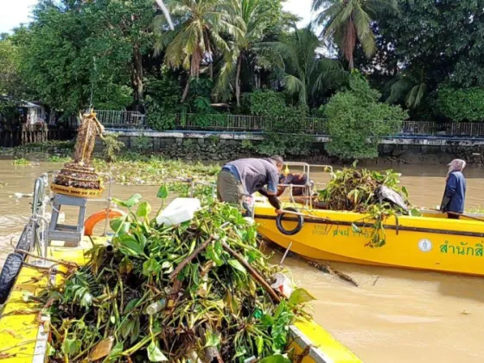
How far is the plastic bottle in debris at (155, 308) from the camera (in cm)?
301.8
